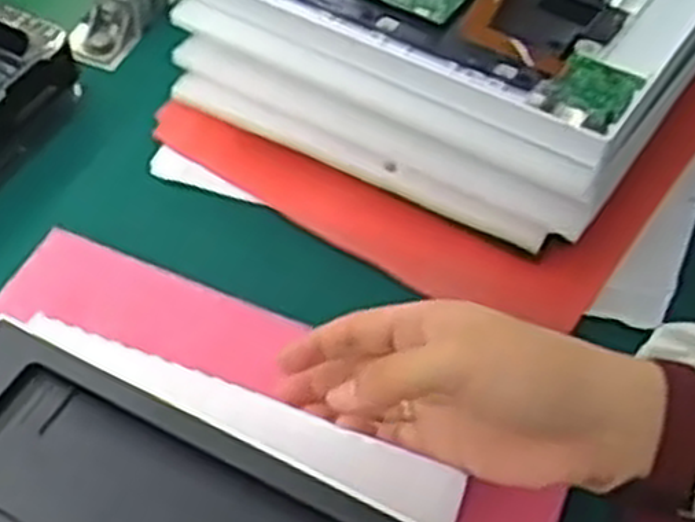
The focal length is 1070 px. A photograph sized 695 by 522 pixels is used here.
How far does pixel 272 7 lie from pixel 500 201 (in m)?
0.162

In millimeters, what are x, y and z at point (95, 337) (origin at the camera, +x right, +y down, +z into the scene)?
(-122, 37, 514)

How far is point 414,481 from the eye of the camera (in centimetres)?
45.9

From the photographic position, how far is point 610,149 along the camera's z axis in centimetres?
51.9

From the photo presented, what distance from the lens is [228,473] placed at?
453mm

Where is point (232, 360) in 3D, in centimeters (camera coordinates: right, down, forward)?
(-5.4, 4.7, 50.3)

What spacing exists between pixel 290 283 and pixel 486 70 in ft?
0.530

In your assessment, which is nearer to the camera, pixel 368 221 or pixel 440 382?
pixel 440 382

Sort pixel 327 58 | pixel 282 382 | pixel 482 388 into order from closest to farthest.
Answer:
pixel 482 388
pixel 282 382
pixel 327 58

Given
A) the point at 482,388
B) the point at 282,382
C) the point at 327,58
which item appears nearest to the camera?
the point at 482,388

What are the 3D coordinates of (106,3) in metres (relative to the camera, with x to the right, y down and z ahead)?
(-0.159, -0.171, 0.693)

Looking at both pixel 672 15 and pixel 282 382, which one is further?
pixel 672 15

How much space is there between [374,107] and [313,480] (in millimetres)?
202

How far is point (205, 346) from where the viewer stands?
0.511m

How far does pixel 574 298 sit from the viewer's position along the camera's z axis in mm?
581

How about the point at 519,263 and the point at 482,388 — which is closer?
the point at 482,388

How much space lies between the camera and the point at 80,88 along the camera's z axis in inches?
25.76

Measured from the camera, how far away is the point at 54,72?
0.624m

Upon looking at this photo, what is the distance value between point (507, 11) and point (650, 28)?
0.078 m

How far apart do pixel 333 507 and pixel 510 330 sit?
0.101 m

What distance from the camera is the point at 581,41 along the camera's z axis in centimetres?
57.9

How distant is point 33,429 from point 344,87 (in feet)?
0.773

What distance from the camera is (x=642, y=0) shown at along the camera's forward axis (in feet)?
1.997
